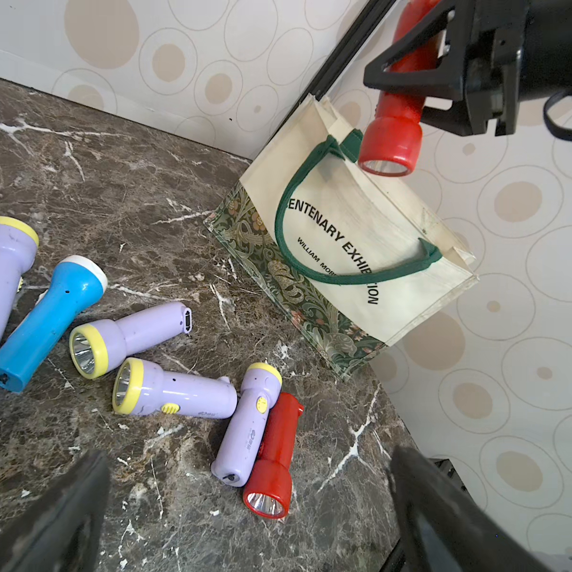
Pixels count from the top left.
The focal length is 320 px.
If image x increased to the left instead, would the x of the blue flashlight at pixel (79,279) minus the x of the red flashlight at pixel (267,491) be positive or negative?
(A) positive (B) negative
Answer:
A
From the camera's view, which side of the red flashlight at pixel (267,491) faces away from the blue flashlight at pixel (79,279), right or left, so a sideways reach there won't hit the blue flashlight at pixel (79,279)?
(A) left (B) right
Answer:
B
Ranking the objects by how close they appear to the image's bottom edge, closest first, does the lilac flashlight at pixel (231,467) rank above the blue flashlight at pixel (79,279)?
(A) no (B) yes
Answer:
B
